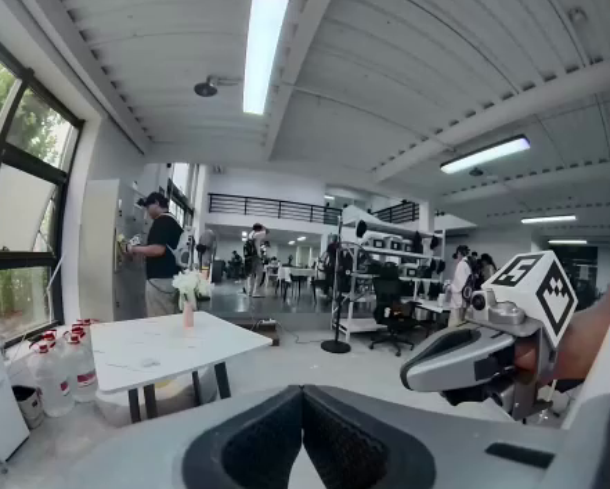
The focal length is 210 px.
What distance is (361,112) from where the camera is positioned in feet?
7.578

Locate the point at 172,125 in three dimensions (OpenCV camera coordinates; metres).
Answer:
(-1.808, -1.737, 2.512)

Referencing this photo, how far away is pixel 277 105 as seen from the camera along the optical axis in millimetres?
2052

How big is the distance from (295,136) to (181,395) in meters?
3.226

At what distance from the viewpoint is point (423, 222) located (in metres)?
4.355

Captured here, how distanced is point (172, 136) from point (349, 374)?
405.3cm

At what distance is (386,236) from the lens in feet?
11.682

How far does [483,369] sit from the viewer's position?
126mm

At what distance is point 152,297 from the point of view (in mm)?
1657

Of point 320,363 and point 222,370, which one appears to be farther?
point 320,363

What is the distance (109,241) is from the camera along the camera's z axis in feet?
5.158

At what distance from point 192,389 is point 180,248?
1.246 metres

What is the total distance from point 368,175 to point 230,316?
3.514 meters

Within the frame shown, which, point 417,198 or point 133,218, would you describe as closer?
point 133,218

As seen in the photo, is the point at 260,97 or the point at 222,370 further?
the point at 260,97

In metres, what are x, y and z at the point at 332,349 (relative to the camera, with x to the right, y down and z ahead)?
(0.378, 1.380, 2.519)

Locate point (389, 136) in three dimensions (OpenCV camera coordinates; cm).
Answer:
(114.4, -150.7, 270.3)

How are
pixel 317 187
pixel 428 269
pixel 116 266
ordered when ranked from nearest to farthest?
pixel 116 266 → pixel 428 269 → pixel 317 187

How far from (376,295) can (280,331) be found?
5.366ft

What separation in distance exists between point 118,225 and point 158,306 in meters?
0.922

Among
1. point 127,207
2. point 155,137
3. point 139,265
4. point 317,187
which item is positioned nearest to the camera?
point 127,207

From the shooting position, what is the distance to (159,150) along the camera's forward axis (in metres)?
2.918

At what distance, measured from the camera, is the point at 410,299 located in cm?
314.9
